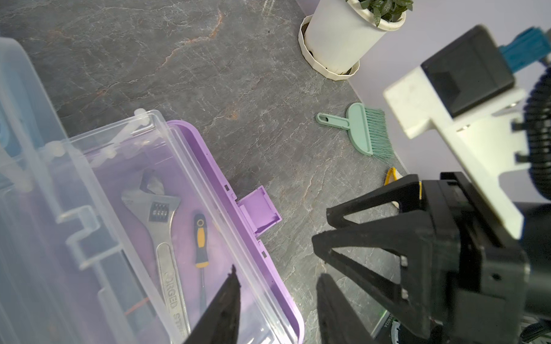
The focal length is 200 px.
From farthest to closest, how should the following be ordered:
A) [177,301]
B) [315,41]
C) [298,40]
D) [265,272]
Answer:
[298,40]
[315,41]
[177,301]
[265,272]

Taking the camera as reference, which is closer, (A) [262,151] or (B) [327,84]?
(A) [262,151]

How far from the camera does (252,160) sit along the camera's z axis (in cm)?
33.5

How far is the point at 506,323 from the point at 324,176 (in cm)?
29.8

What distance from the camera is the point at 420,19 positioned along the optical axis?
401 millimetres

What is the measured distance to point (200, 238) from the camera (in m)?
0.262

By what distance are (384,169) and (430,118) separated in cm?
38.8

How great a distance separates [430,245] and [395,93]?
7.3 cm

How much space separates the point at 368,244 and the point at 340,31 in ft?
1.297

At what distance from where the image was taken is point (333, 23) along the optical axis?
0.379 m

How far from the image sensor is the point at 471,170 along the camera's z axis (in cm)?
9.8

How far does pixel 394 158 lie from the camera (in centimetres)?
47.6

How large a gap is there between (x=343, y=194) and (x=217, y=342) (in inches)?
14.02

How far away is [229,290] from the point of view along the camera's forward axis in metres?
0.081

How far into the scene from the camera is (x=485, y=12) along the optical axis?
0.347 meters

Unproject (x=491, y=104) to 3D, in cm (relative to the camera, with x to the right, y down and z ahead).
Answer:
(9.9, -2.9, 9.4)

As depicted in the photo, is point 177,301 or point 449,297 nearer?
point 449,297

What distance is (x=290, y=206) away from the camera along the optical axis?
33.6 centimetres

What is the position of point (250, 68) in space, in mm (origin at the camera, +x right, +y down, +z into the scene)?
(-48, -187, 391)

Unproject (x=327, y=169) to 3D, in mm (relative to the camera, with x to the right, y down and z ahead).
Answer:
(100, -4, 389)

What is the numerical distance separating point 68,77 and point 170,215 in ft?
0.732

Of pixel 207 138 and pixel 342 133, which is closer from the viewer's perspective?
pixel 207 138

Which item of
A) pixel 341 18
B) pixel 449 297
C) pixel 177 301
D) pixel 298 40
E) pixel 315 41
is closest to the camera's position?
pixel 449 297
